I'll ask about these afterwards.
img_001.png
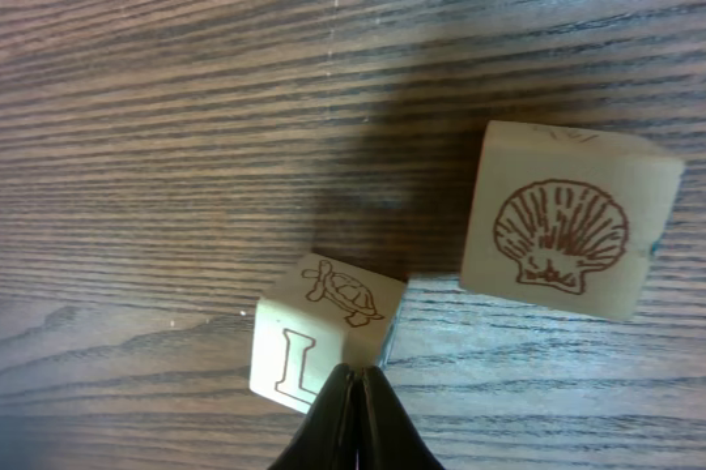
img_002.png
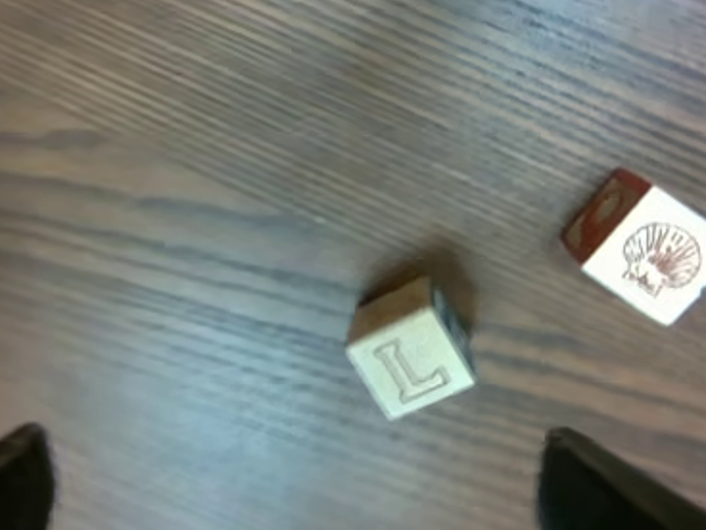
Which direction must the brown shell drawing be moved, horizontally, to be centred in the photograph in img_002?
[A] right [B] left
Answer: B
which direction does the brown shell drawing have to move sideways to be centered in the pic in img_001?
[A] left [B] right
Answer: A
